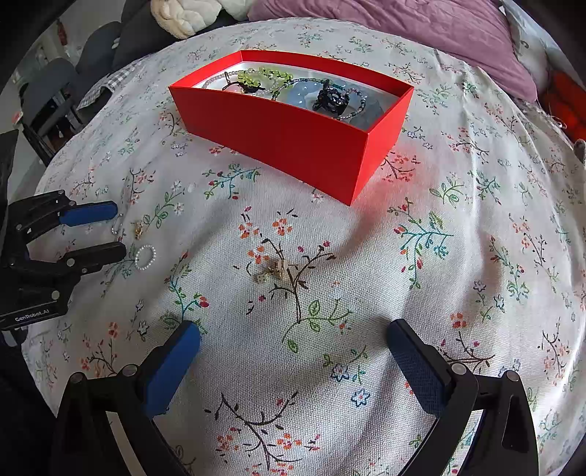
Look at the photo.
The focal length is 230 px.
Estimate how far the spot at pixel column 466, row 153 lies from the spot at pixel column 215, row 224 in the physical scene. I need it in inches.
Just about 8.7in.
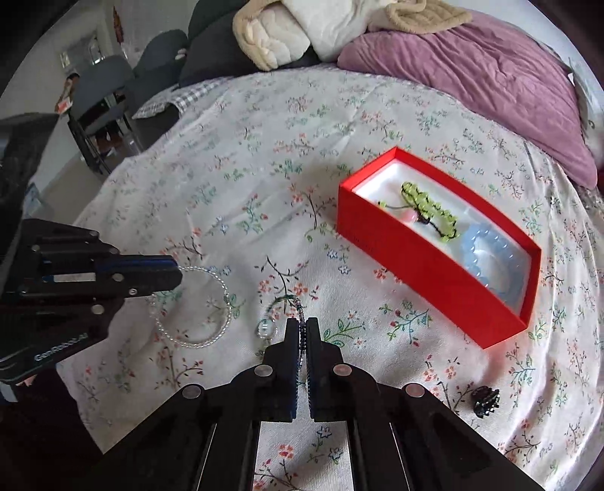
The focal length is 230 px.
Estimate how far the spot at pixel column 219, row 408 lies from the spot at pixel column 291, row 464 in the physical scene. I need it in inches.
Just about 4.0in.
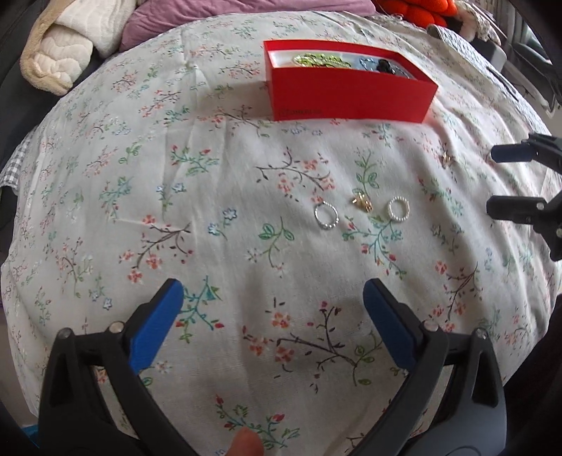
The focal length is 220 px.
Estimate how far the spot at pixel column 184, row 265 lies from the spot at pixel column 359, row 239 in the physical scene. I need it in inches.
Just about 4.5in.
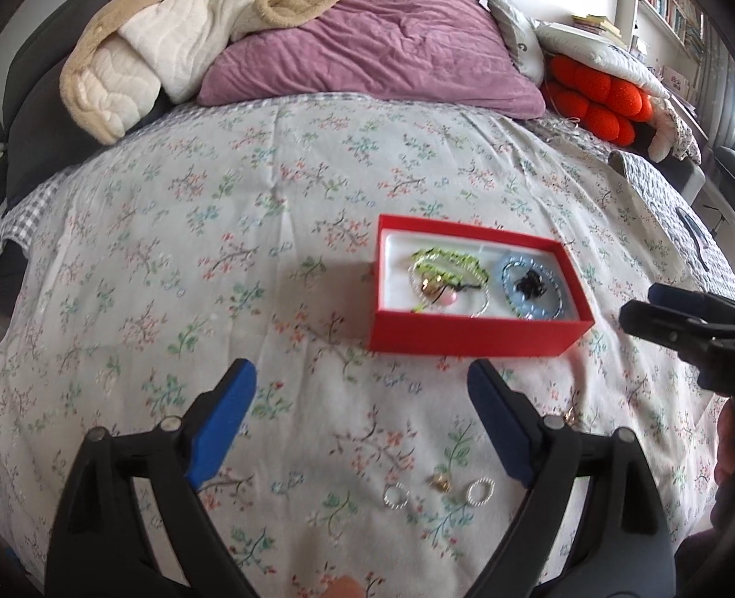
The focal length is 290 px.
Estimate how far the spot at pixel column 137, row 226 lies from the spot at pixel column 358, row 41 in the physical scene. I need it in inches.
Just about 21.2in.
